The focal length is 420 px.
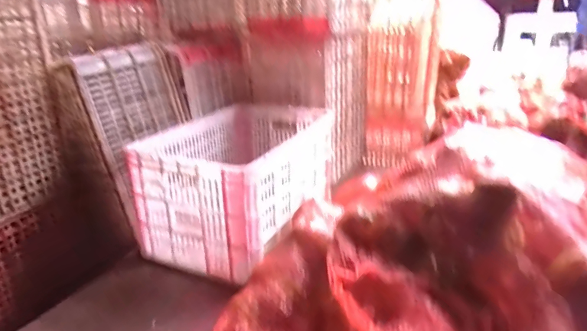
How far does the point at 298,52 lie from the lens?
1.40 m

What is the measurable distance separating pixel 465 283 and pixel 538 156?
0.38m

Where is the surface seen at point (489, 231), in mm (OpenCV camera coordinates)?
(349, 118, 751)

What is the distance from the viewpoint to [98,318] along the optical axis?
2.824 feet

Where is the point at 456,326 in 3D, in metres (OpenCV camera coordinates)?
(0.289, 0.285, 0.744)

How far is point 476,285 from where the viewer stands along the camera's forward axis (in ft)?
2.44

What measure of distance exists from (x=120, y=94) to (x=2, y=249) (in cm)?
43.6

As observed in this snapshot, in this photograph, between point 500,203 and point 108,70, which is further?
point 108,70

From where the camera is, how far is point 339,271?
76.4 centimetres

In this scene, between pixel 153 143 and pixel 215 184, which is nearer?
pixel 215 184

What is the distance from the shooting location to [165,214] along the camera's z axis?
3.234 ft

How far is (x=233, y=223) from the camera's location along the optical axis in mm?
889

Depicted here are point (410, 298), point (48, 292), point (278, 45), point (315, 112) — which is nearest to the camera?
point (410, 298)

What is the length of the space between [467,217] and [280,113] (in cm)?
75.9

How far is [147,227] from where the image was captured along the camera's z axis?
3.328 ft

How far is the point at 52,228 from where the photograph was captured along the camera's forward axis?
3.425 feet

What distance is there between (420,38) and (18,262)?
4.673 feet

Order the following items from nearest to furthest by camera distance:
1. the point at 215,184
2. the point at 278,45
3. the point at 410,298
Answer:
the point at 410,298 → the point at 215,184 → the point at 278,45

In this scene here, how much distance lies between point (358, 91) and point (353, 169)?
284 millimetres

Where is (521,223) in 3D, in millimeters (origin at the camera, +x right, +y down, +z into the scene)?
(409, 103, 753)

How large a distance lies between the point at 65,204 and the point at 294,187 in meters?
0.58

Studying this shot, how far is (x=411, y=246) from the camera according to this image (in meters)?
0.78

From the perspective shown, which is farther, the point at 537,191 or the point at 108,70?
the point at 108,70
